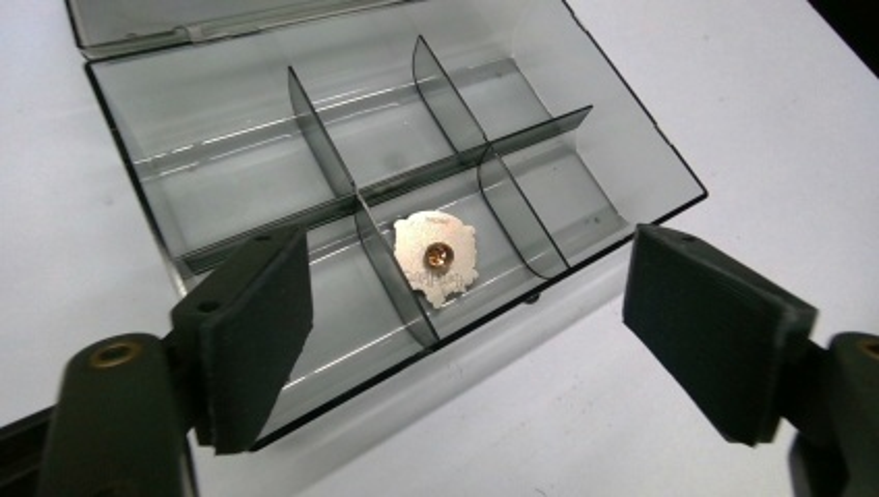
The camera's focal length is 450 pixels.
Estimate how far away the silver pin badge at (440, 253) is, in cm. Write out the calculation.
Physical span ≈ 3.6 cm
Endpoints: (421, 215), (460, 292)
Span in the image = √((460 − 421)² + (292 − 215)²) = 86 px
Distance = focal length × physical span / span in the image = 450 × 3.6 / 86 = 18.8 cm
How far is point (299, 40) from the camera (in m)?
0.195
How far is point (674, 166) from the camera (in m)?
0.181
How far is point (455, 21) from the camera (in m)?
0.205
